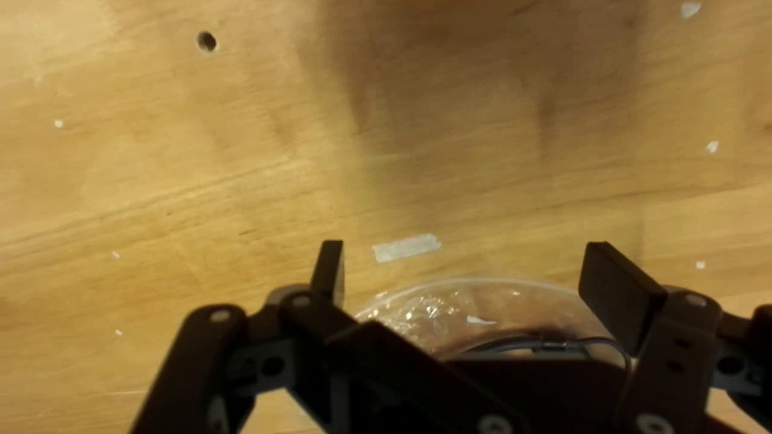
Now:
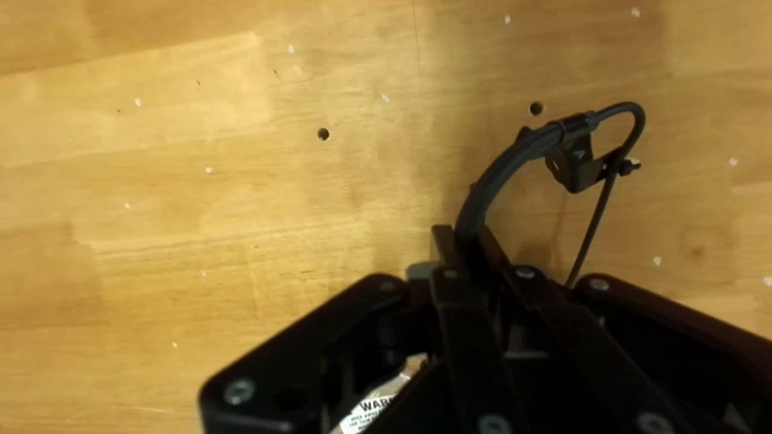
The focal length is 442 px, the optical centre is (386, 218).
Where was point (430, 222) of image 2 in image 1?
[396, 146]
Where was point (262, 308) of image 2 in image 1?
[205, 281]
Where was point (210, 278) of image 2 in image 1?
[127, 258]
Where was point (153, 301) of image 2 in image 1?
[69, 293]
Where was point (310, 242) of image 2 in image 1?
[240, 197]
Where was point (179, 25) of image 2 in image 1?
out of view
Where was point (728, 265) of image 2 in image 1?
out of view
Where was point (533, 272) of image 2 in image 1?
on the gripper
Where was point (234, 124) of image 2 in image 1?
[64, 47]
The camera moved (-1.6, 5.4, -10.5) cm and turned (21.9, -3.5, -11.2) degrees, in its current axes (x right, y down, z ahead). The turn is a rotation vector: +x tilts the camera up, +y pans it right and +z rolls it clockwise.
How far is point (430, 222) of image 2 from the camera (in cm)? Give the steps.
Match in image 1: (396, 146)
Lens distortion: small
With the camera's turn undone = (396, 146) rotated by (-21.9, 3.5, 11.2) degrees = (421, 322)
Shift in y = 322 − 222 = 100 px
Pixels from centre = 322 − 218 = 104 px
Depth = (focal length × move down − pixels from centre × move ahead) / shift = (442 × 5.4 − 104 × (-10.5)) / 100 = (2386.8 − (-1092)) / 100 = 3478.8 / 100 = 34.8 cm
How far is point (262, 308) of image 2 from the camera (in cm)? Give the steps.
Match in image 1: (205, 281)
Lens distortion: small
With the camera's turn undone = (205, 281) rotated by (-21.9, 3.5, 11.2) degrees = (189, 427)
Shift in y = 427 − 308 = 119 px
Pixels from centre = 427 − 218 = 209 px
Depth = (focal length × move down − pixels from centre × move ahead) / shift = (442 × 5.4 − 209 × (-10.5)) / 119 = (2386.8 − (-2194.5)) / 119 = 4581.3 / 119 = 38.5 cm
